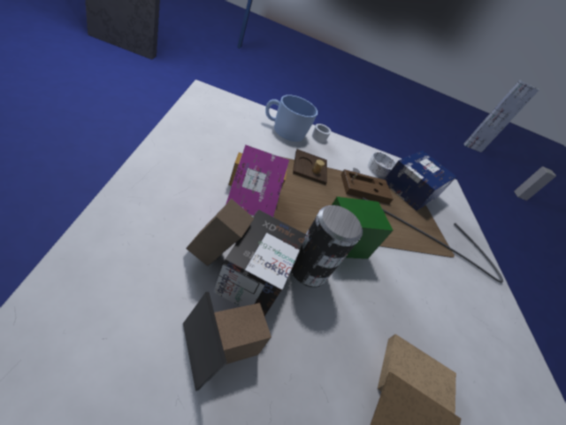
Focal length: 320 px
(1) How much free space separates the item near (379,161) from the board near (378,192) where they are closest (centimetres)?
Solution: about 4 centimeters
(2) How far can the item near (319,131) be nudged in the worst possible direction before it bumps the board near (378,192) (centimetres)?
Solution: about 12 centimeters
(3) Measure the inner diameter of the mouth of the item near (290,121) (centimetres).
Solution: about 9 centimeters
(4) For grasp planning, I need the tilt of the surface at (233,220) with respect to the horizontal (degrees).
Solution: about 19 deg
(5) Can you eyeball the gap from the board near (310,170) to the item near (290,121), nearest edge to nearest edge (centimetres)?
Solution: about 4 centimeters
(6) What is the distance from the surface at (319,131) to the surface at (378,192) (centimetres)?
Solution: about 22 centimeters
